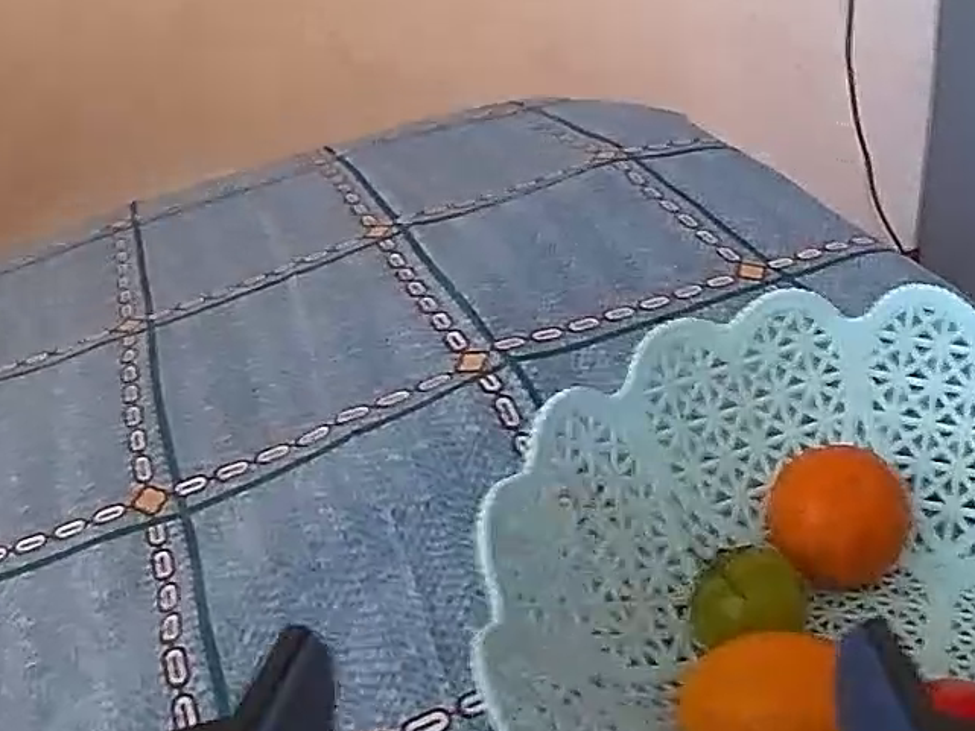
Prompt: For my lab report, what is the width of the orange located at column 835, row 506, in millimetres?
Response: 39

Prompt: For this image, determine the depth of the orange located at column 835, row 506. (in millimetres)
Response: 230

